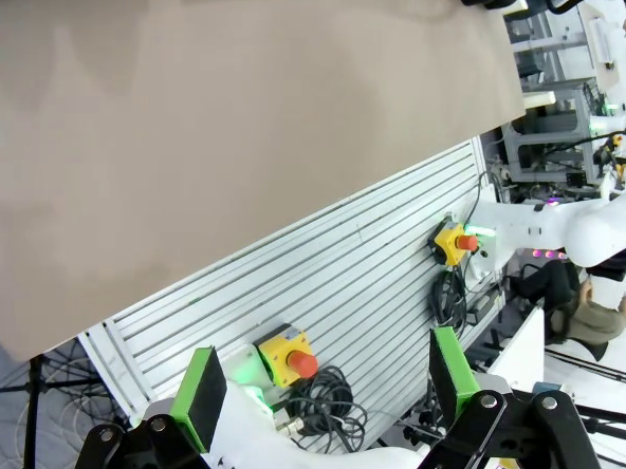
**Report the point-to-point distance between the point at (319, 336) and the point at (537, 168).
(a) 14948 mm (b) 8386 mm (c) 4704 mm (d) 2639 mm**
d

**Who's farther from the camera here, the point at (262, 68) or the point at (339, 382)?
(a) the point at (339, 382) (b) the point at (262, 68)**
a

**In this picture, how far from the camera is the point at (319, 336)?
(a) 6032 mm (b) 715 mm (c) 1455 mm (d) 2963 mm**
b

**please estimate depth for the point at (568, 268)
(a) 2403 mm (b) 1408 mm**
a

